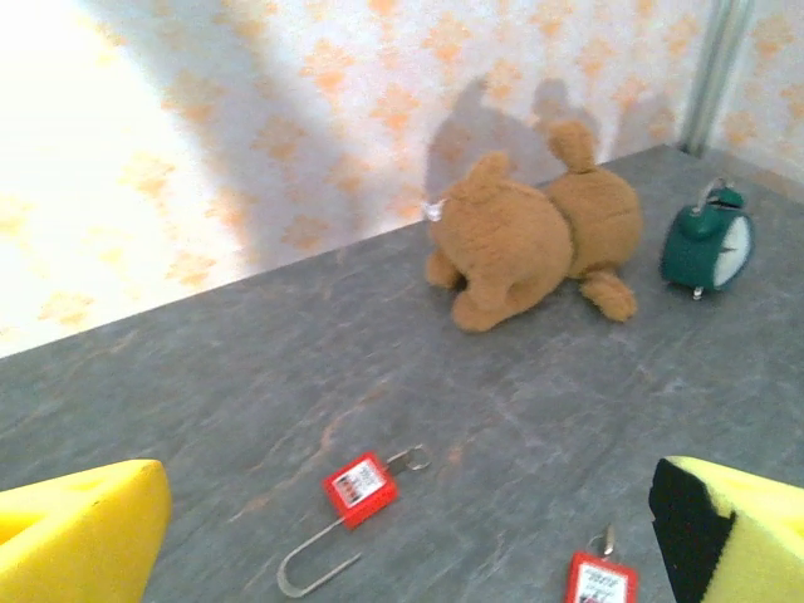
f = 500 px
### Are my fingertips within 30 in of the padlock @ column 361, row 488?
Yes.

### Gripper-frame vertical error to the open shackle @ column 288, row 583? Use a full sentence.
For the arm to point straight at the open shackle @ column 288, row 583, its up/down shift in the gripper frame is 25.7 cm down.

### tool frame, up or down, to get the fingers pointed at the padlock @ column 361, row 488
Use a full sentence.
For pointing at the padlock @ column 361, row 488, the required vertical shift in gripper coordinates is down.

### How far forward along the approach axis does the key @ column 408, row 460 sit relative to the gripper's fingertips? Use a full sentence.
The forward offset of the key @ column 408, row 460 from the gripper's fingertips along the gripper's pointing direction is 23.9 cm.

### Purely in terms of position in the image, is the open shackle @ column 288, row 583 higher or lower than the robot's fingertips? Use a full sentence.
The open shackle @ column 288, row 583 is lower in the image.

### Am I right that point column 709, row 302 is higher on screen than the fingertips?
Yes.

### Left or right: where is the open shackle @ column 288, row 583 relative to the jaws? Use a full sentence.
The lateral correction needed for the open shackle @ column 288, row 583 is to the left.

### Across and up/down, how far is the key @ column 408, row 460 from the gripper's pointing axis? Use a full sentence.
The sideways and vertical offset from the gripper's axis to the key @ column 408, row 460 is 0.6 cm right and 22.1 cm down.

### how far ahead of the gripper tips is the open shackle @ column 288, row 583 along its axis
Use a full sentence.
The fingertips would draw level with the open shackle @ column 288, row 583 after a forward move of 15.5 cm.

